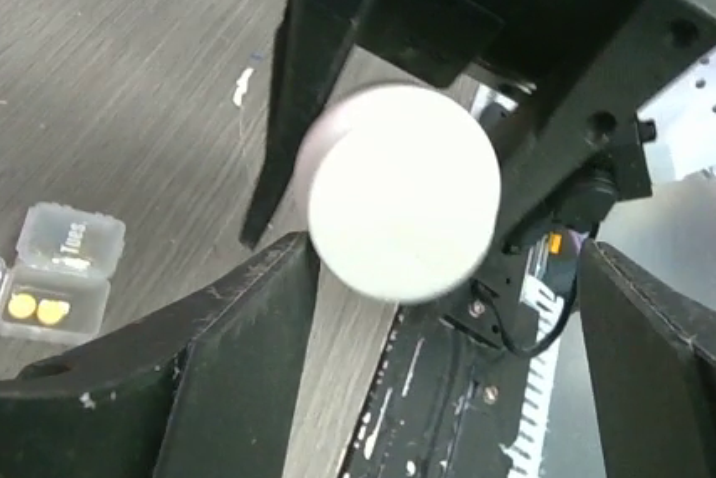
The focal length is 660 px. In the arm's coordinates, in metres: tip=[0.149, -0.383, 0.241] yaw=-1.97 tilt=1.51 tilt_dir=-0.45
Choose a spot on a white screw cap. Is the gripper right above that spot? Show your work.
White screw cap: at (396, 170)
Going straight down, the gripper lands at: (445, 248)
Error right in the image ≈ -0.020 m
Error up in the image ≈ 0.008 m
Image right, in the arm's axes = (cos(yaw), sin(yaw)) = (cos(-1.97), sin(-1.97)) = (-0.389, -0.921)
Image up, in the arm's axes = (-sin(yaw), cos(yaw)) = (0.921, -0.389)
Move = error right × image right + error up × image up = -0.020 × (-0.389, -0.921) + 0.008 × (0.921, -0.389) = (0.015, 0.015) m
Goal = tip + move = (0.149, -0.383) + (0.015, 0.015) = (0.164, -0.368) m
Length of the move = √(0.015² + 0.015²) = 0.021 m
Lined up (within 0.02 m)? 0.021 ≥ 0.02, so no
